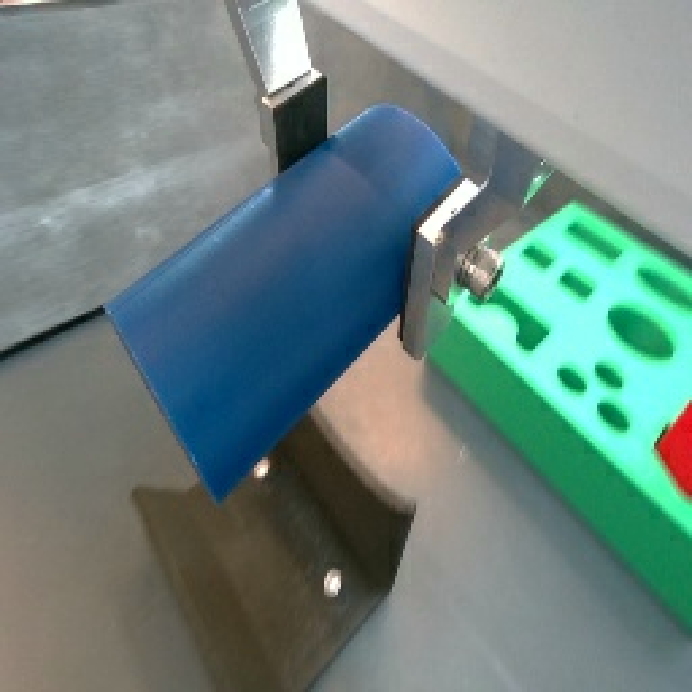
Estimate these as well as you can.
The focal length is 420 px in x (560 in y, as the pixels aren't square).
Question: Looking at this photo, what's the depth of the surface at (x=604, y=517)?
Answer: The surface at (x=604, y=517) sits about 28.4 centimeters away.

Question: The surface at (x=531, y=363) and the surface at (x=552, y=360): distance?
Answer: It comes to 1.9 centimeters.

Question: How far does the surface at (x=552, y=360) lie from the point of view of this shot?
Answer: About 31.6 centimeters from the camera.

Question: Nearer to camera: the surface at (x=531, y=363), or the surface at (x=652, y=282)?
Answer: the surface at (x=531, y=363)

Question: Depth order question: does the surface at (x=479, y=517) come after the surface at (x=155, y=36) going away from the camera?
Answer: No.

